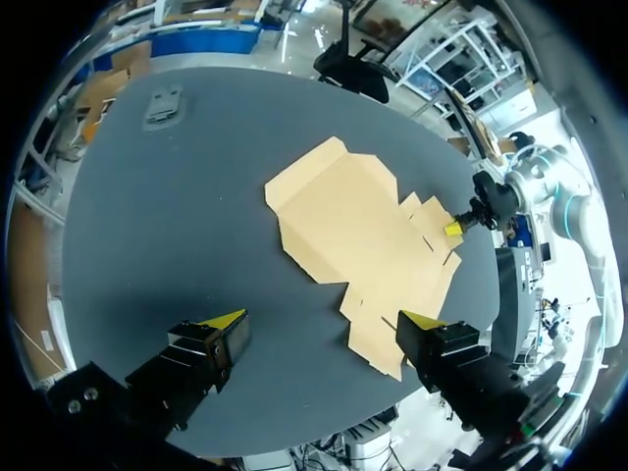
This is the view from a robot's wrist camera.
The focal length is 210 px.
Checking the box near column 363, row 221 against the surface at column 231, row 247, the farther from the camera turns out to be the box near column 363, row 221.
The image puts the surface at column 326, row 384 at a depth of twenty-four centimetres.
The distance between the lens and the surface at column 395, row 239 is thirty-six centimetres.
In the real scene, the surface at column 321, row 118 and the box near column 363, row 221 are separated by twenty-two centimetres, point to point.
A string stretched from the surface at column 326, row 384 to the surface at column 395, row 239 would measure twenty-seven centimetres.
